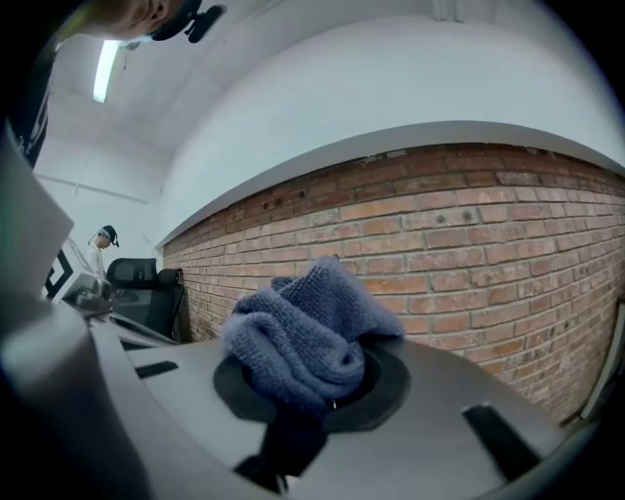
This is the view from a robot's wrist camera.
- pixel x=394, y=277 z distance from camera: 38.9 cm
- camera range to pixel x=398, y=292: 37.8 cm
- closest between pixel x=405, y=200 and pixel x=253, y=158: Pixel x=405, y=200
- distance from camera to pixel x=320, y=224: 51.2 cm
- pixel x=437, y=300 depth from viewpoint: 32.7 cm
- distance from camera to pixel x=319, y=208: 51.9 cm
